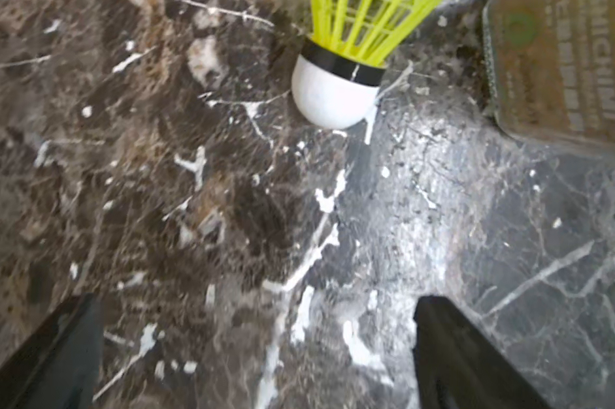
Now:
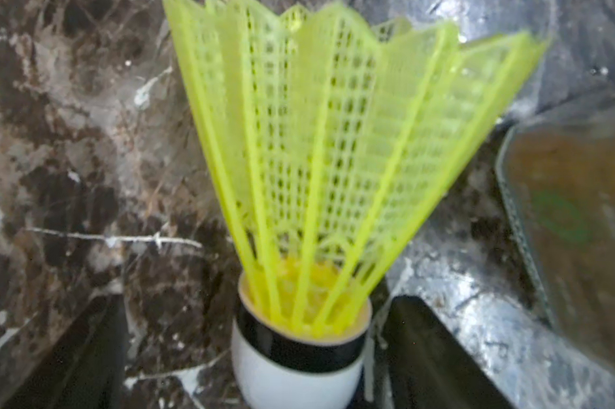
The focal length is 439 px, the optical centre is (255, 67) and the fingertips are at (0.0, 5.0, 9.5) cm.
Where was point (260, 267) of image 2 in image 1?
[334, 7]
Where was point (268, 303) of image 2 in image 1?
[333, 36]
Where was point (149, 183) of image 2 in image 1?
out of view
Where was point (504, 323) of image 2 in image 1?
[463, 115]
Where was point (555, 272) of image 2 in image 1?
[507, 70]
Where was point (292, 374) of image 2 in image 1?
[338, 79]
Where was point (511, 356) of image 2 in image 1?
[464, 135]
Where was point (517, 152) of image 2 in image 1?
out of view
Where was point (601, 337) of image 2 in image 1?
[526, 103]
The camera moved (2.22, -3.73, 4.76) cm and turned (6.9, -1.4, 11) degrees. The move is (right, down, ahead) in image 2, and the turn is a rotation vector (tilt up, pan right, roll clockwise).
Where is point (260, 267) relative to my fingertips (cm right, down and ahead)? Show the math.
In image 1: (334, 7)
Lens distortion: small, but non-square pixels can throw off triangulation
Estimated depth ≈ 7.7 cm
Right of the camera ≈ 0.1 cm
Down from the camera ≈ 3.3 cm
From the fingertips = (right, down, depth) - fingertips = (0.1, 3.3, 7.7) - (0.0, 5.0, 9.5) = (0.1, -1.7, -1.8) cm
Would closing now pinch that exact spot? no
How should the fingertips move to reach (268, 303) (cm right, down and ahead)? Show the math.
In image 1: (333, 36)
Lens distortion: small
With the camera's turn undone = (333, 36) rotated by (-6.9, 1.4, -11) degrees = (341, 73)
Parallax in y = 73 - 303 = -230 px
Pixels from centre = 73 - 67 = 6 px
Depth = (focal length · move down - pixels from centre · move ahead) / parallax = (439 · (-3.73) - 6 · 4.76) / (-230) = (-1637.47 - 28.56) / (-230) = -1666.03 / (-230) = 7.2 cm
Right of the camera ≈ 0.2 cm
Down from the camera ≈ 3.7 cm
From the fingertips = (right, down, depth) - fingertips = (0.2, 3.7, 7.2) - (0.0, 5.0, 9.5) = (0.2, -1.3, -2.3) cm
Would closing now pinch that exact spot? no
